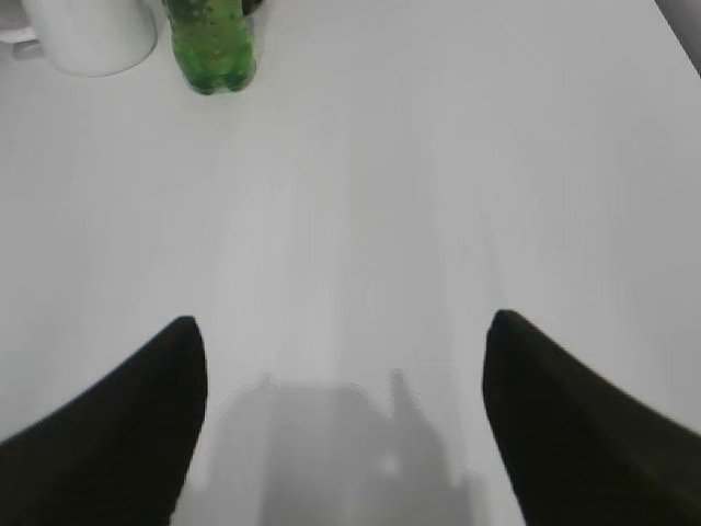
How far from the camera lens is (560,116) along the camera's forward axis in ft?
1.31

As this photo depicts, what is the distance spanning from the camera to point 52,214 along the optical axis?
0.34 metres

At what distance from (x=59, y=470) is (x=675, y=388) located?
300 mm

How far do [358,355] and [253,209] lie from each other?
0.12 metres

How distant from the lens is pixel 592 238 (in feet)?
1.10

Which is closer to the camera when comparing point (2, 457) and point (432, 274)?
point (2, 457)

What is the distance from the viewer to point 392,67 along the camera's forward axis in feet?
1.42

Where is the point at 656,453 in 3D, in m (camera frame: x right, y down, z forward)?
(0.039, 0.027, 0.070)

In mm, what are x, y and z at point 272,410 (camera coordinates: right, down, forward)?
(-41, 84, 272)

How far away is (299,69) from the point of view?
430mm

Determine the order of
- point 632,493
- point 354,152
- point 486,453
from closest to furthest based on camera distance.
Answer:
point 632,493, point 486,453, point 354,152

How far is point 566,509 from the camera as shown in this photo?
8.5 centimetres

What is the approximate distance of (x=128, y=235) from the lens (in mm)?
332

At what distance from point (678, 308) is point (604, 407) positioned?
0.892 feet

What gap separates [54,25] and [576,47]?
407 millimetres

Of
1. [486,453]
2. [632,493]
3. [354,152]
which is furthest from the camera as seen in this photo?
[354,152]

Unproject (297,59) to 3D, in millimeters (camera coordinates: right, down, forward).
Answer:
(-45, -149, 438)

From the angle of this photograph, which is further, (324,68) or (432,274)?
(324,68)

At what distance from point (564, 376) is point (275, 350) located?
0.22 meters

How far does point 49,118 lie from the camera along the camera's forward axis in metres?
0.39

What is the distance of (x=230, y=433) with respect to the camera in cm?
26.5

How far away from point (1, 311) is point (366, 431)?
21.1 cm

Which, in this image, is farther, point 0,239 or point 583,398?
point 0,239
